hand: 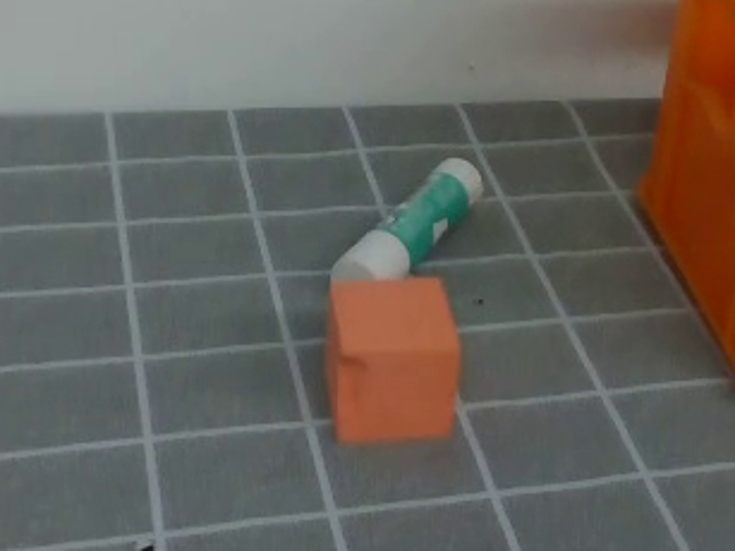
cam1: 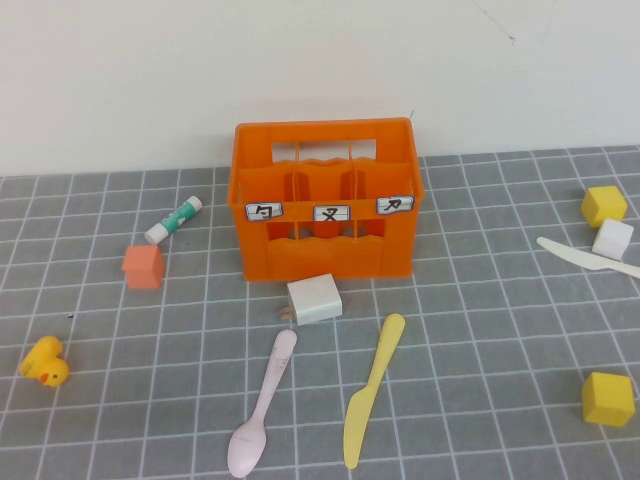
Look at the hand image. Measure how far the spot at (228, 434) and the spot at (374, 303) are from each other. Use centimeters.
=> About 5.9 cm.
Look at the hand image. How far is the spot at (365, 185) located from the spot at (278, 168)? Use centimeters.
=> About 3.4 cm.
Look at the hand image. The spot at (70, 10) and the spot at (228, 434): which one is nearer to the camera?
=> The spot at (228, 434).
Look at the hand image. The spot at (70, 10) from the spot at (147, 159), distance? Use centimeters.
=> About 7.2 cm.
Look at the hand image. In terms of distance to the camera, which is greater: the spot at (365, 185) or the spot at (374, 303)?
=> The spot at (365, 185).
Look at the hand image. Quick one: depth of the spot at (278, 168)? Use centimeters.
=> About 56.3 cm.
